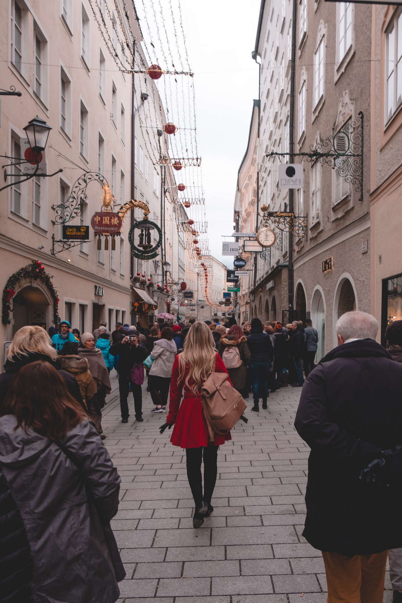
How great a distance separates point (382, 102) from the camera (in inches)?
376

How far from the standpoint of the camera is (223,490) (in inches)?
203

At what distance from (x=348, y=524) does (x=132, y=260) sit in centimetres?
2693

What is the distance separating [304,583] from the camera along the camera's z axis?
331 centimetres

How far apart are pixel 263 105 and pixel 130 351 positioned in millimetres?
31315

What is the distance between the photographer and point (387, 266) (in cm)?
933

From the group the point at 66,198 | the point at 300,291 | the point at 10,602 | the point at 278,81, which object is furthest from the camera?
the point at 278,81

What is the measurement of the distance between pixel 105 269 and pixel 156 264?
18.5 m

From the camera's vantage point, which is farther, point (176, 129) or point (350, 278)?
point (176, 129)

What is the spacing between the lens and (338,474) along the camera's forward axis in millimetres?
2475

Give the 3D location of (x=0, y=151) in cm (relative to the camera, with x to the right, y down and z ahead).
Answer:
(-426, -320, 1027)

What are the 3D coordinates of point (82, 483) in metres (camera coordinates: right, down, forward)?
(-0.55, 0.85, 2.25)

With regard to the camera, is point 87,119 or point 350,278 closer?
point 350,278

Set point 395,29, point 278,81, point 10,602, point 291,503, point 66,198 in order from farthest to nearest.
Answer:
point 278,81 → point 66,198 → point 395,29 → point 291,503 → point 10,602

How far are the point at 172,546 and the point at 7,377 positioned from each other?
6.28ft

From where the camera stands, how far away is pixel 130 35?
27.3 meters

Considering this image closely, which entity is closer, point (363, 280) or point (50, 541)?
point (50, 541)

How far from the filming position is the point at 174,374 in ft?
15.2

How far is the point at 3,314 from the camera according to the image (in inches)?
408

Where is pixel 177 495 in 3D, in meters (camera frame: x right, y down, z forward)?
(-0.25, 2.03, 5.04)

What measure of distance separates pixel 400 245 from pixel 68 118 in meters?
11.8

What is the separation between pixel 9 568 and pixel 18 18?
13.1 m

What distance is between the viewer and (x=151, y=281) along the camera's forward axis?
118ft
